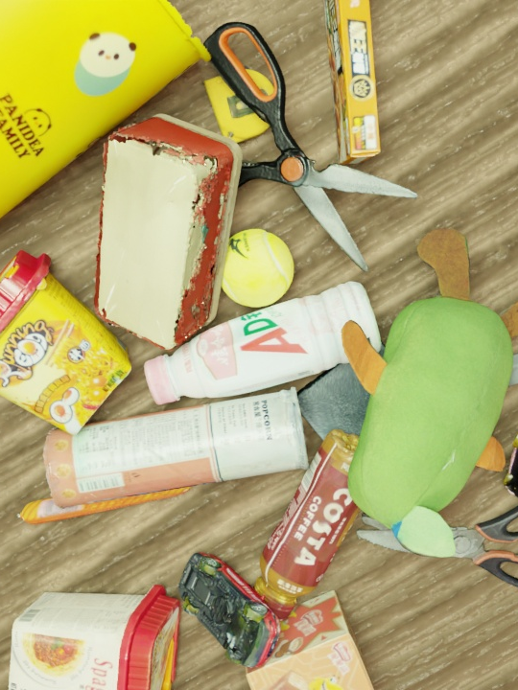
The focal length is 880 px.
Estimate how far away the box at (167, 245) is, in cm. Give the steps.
Edges: (178, 118), (148, 341)
True size across the line of sight: about 17.4 cm
Size in pixels = sqrt((178 - 148)^2 + (341 - 118)^2) = 225 px
Depth = focal length * true size / size in pixels = 880 * 17.4 / 225 = 68.1 cm
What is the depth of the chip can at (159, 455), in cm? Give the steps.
Edges: (45, 470), (303, 428)
True size across the line of sight: about 22.2 cm
Size in pixels = sqrt((303 - 45)^2 + (470 - 428)^2) = 261 px
Depth = focal length * true size / size in pixels = 880 * 22.2 / 261 = 74.9 cm
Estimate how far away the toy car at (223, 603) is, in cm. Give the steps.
Edges: (186, 564), (271, 654)
True size across the line of sight: about 10.6 cm
Size in pixels = sqrt((271 - 186)^2 + (654 - 564)^2) = 124 px
Depth = focal length * true size / size in pixels = 880 * 10.6 / 124 = 75.2 cm
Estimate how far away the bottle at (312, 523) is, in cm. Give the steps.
Edges: (357, 436), (266, 604)
True size across the line of sight: about 16.7 cm
Size in pixels = sqrt((357 - 266)^2 + (604 - 436)^2) = 191 px
Depth = focal length * true size / size in pixels = 880 * 16.7 / 191 = 76.9 cm
